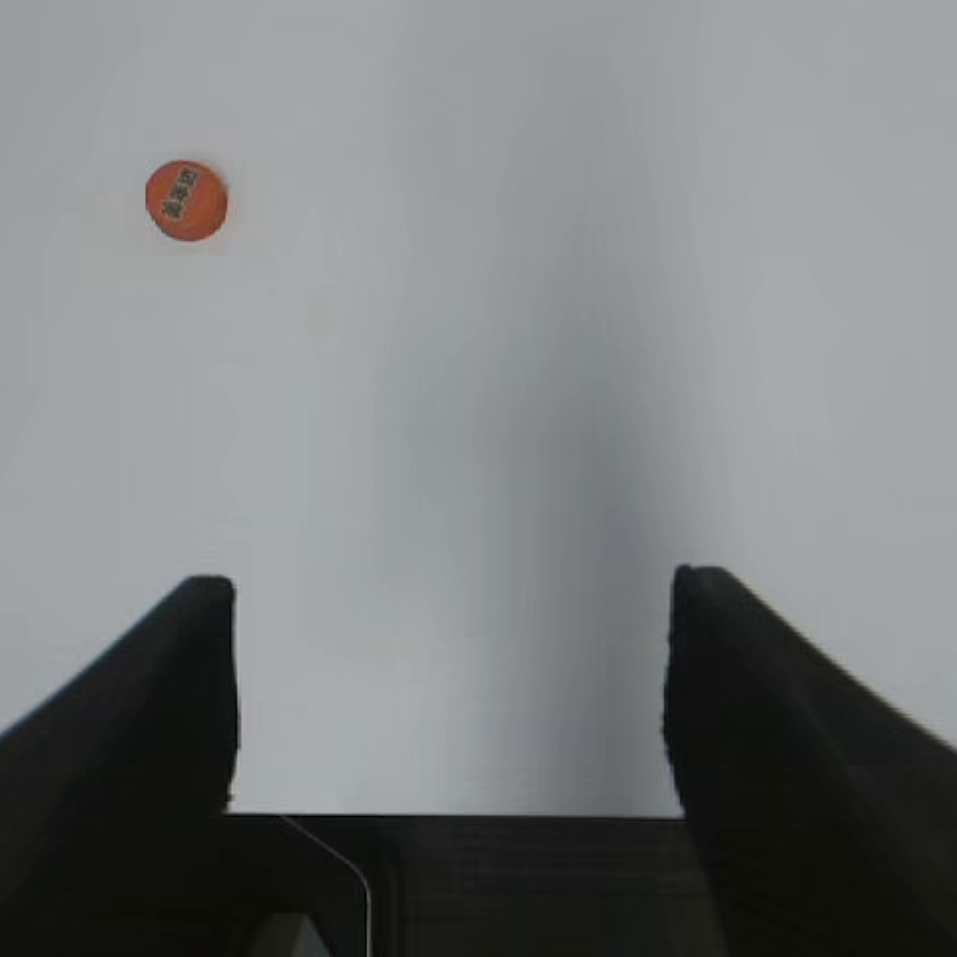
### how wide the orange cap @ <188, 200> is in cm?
approximately 3cm

